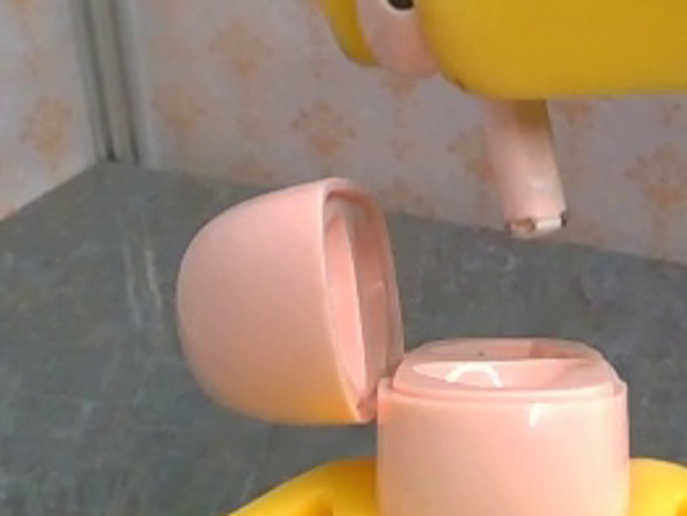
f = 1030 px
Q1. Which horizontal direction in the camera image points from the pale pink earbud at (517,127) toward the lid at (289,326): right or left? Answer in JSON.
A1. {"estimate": "left"}

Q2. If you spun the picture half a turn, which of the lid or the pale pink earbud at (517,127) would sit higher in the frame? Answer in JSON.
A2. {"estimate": "the lid"}

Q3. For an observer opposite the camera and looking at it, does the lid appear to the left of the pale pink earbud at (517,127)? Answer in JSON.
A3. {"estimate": "no"}

